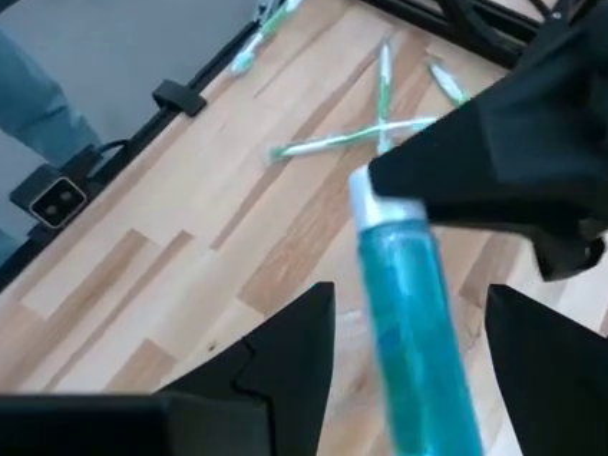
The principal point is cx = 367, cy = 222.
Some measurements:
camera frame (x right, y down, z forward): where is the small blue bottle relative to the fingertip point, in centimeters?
[0.5, 2.7, 0.9]

